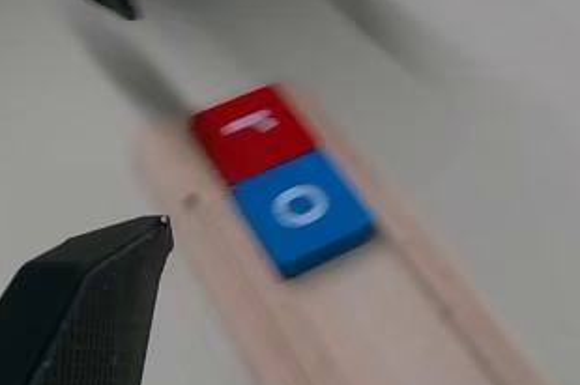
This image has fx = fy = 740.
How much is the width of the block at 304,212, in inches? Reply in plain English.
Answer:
The estimated width of the block at 304,212 is 1.3 in.
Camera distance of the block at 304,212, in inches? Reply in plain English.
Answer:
From the lens, the block at 304,212 is about 8.4 in away.
